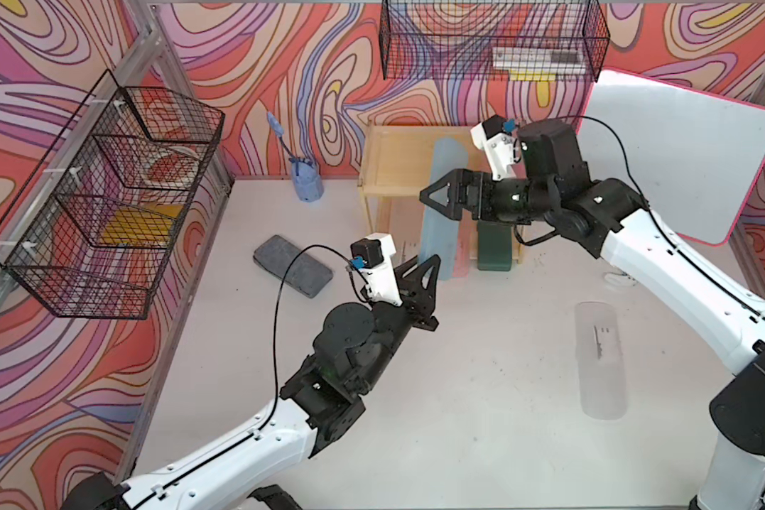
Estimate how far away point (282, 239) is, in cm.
108.3
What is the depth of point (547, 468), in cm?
82.6
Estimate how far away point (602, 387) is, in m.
0.91
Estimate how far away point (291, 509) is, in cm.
67.1
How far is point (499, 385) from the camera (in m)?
0.91
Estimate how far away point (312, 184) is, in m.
1.15
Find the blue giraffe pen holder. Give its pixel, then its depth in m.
(308, 184), 1.147 m
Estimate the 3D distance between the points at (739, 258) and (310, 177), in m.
0.93
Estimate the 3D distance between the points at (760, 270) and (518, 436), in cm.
66.4
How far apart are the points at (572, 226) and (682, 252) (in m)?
0.11
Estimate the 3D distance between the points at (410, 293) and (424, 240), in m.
0.11
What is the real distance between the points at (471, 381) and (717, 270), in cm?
51.3
